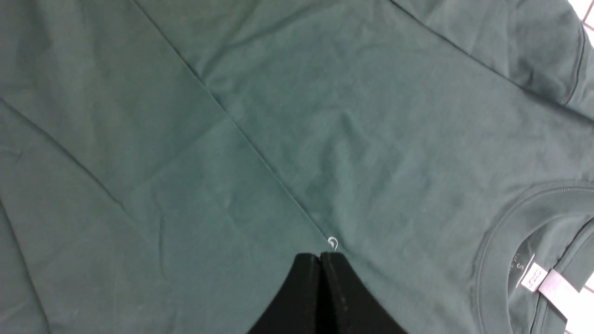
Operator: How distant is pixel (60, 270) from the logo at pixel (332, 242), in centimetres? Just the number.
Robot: 19.5
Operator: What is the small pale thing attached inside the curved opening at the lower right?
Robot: A clothing tag
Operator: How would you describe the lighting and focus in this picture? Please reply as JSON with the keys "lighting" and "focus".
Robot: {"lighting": "soft and even", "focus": "mostly sharp, with the dark gripper at the bottom blurry"}
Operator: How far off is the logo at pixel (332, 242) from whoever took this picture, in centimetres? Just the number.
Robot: 32.5
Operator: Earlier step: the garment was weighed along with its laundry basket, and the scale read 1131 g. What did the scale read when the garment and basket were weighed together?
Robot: 1131 g
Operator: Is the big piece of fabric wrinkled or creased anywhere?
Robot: Yes, it has creases
